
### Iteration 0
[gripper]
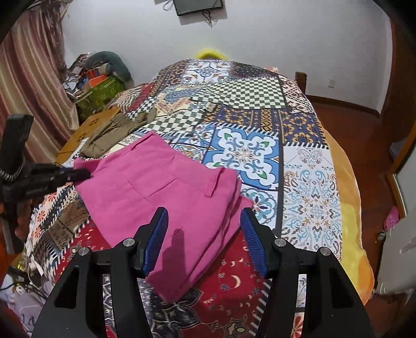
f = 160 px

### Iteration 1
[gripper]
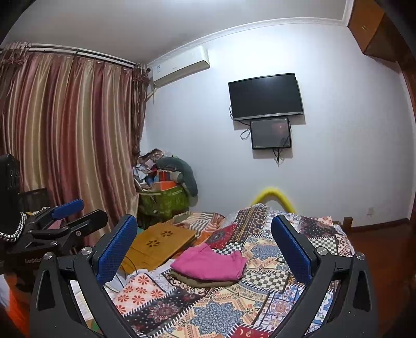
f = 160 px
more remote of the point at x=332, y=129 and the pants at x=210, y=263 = The point at x=332, y=129
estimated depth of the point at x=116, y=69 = 1721 mm
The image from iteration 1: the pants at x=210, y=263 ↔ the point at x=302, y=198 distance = 1350 mm
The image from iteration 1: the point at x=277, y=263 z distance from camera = 480 mm
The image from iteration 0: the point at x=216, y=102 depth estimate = 423 mm
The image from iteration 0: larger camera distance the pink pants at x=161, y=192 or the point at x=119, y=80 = The point at x=119, y=80
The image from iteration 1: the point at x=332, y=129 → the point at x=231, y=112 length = 1122 mm
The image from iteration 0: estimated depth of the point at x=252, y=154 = 286 mm
